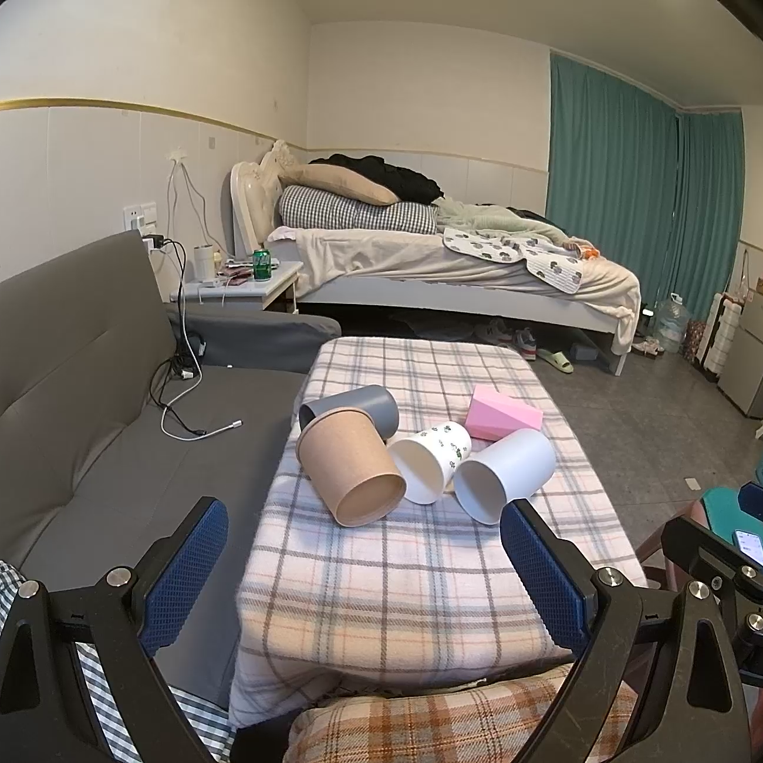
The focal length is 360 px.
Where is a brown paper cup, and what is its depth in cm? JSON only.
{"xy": [345, 456], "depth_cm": 31.8}
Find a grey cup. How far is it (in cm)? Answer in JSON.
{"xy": [374, 398], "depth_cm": 41.7}
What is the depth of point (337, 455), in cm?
32.2
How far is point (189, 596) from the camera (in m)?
0.079
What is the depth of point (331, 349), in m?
0.674
